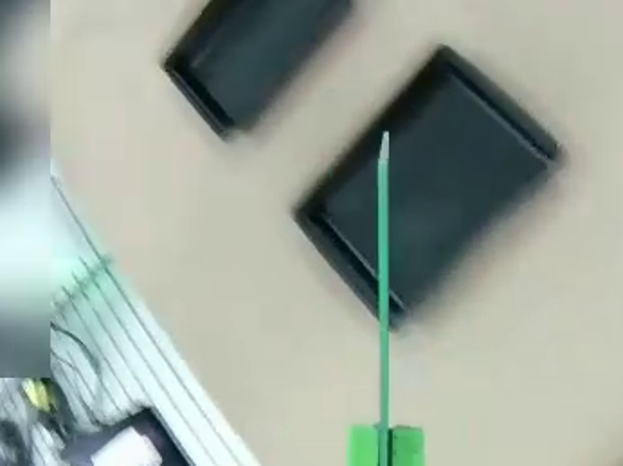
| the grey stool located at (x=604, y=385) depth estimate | No grey stool in view |
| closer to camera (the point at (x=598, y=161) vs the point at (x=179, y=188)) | The point at (x=598, y=161) |
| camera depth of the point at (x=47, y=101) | 801 millimetres |
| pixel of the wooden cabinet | Not in the image |
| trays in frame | 1 |
